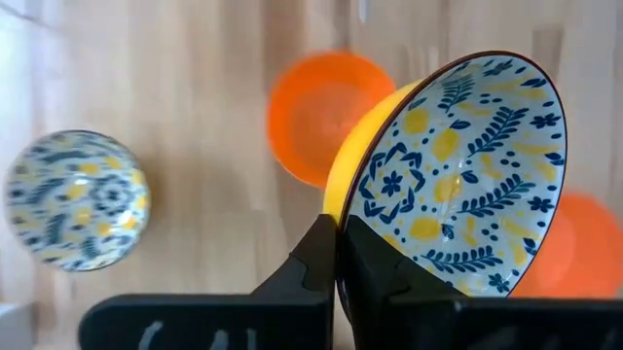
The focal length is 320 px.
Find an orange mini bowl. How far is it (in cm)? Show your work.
Position in the image: (334, 86)
Endpoints: (279, 163), (357, 56)
Size in the image = sqrt((357 - 279)**2 + (163 - 56)**2) = 132 px
Real size ~ 12.6 cm
Depth = focal length * real size / size in the image = 320 * 12.6 / 132 = 30.5 cm
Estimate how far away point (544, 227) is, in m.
0.146
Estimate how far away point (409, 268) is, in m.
0.069
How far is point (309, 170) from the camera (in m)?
0.313
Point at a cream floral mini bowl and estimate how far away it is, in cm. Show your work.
Position in the image: (76, 195)
Endpoints: (77, 130), (77, 270)
Size in the image = 270 - 130 = 140 px
Real size ~ 12.2 cm
Depth = focal length * real size / size in the image = 320 * 12.2 / 140 = 27.9 cm
